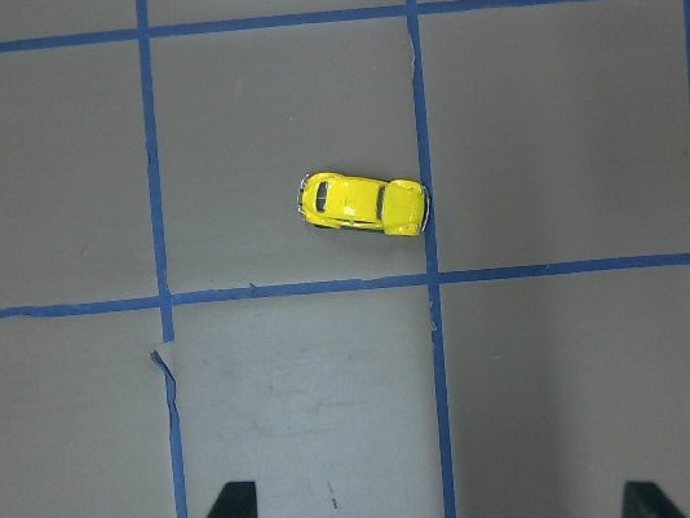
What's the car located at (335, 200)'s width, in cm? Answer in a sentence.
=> The estimated width of the car located at (335, 200) is 4.3 centimeters.
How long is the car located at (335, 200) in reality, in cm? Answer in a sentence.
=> The longest side of the car located at (335, 200) is approximately 11.2 centimeters.
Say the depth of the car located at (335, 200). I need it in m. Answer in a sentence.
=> Along the camera's viewing axis, the car located at (335, 200) is 0.499 meters out.
